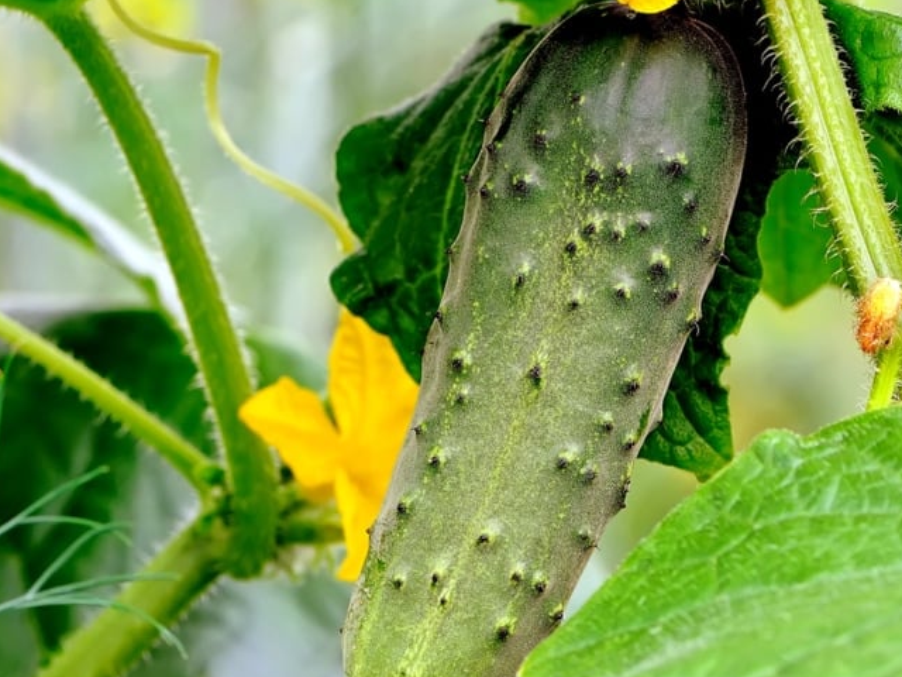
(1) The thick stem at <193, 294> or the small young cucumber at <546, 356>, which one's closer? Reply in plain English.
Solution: the small young cucumber
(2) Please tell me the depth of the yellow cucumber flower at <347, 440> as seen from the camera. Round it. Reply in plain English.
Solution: 16 inches or so.
